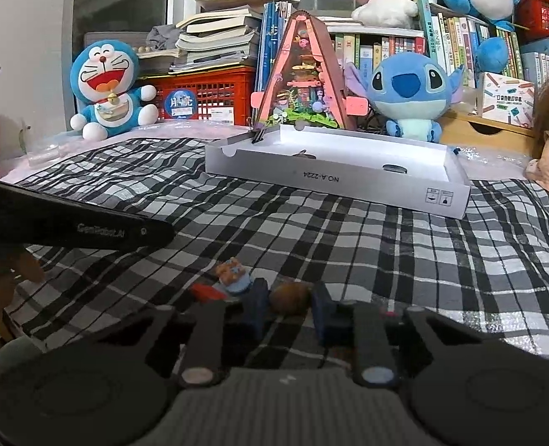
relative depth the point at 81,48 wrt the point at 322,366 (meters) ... 0.46
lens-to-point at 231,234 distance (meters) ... 0.24
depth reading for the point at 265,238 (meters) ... 0.24
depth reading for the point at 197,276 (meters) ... 0.20
